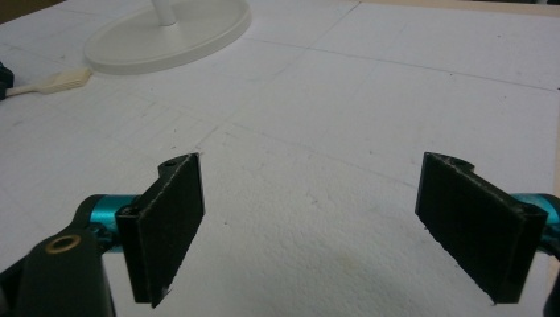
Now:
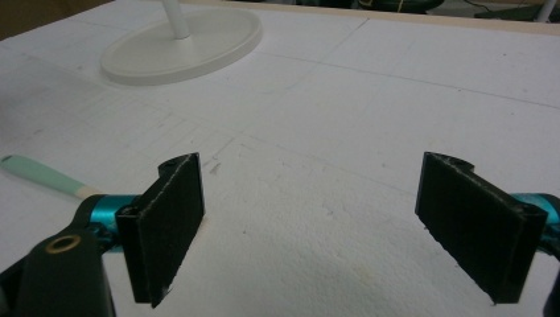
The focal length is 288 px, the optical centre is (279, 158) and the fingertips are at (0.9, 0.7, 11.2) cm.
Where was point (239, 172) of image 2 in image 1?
[223, 161]
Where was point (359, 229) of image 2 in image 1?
[344, 217]
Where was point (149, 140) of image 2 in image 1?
[132, 130]
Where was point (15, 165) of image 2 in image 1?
out of view
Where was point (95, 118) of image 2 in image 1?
[77, 108]
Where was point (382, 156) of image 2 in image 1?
[369, 143]
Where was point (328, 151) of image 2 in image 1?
[314, 138]
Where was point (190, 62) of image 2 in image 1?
[176, 49]
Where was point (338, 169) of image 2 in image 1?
[324, 157]
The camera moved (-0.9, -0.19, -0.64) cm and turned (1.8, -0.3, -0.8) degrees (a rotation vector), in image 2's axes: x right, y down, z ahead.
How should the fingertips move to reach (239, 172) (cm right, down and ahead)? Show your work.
Same point in image 1: (223, 161)
Lens distortion: small
Corrected for the turn = (223, 161) rotated by (-1.8, 0.3, 0.8) degrees = (224, 169)
Disparity in x = 224 − 239 = -15 px
Pixels from centre = 224 − 279 = -55 px
Depth = (focal length × move right − pixels from centre × move ahead) ÷ disparity = (288 × (-0.9) − (-55) × (-0.64)) ÷ (-15) = (-259.2 − 35.2) ÷ (-15) = -294.4 ÷ (-15) = 19.6 cm
Right of the camera = (x − centre x) × depth ÷ focal length = (239 − 279) × 19.6 ÷ 288 = -2.7 cm
Down from the camera = (y − centre y) × depth ÷ focal length = (172 − 158) × 19.6 ÷ 288 = 1.0 cm
Offset = (right, down, depth) − fingertips = (-2.7, 1.0, 19.6) − (0.9, 0.7, 11.2) = (-3.6, 0.3, 8.4) cm
Between the fingers? no
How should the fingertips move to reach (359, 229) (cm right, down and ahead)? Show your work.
Same point in image 1: (344, 217)
Lens distortion: small
Corrected for the turn = (344, 217) rotated by (-1.8, 0.3, 0.8) degrees = (345, 227)
Disparity in x = 345 − 359 = -14 px
Pixels from centre = 345 − 279 = 66 px
Depth = (focal length × move right − pixels from centre × move ahead) ÷ disparity = (288 × (-0.9) − 66 × (-0.64)) ÷ (-14) = (-259.2 − (-42.24)) ÷ (-14) = -216.96 ÷ (-14) = 15.5 cm
Right of the camera = (x − centre x) × depth ÷ focal length = (359 − 279) × 15.5 ÷ 288 = 4.3 cm
Down from the camera = (y − centre y) × depth ÷ focal length = (229 − 158) × 15.5 ÷ 288 = 3.8 cm
Offset = (right, down, depth) − fingertips = (4.3, 3.8, 15.5) − (0.9, 0.7, 11.2) = (3.4, 3.1, 4.3) cm
Between the fingers? no
